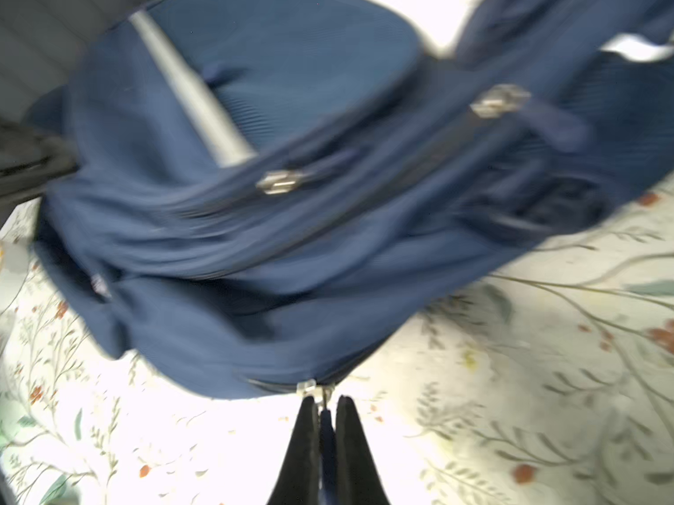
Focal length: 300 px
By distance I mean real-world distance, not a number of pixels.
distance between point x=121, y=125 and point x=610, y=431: 26.9 cm
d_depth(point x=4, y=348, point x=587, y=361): 17.7 cm
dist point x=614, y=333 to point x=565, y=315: 2.0 cm
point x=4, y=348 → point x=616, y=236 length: 56.5 cm
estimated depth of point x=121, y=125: 14.1 cm
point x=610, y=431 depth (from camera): 14.4 cm
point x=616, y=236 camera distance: 16.6 cm
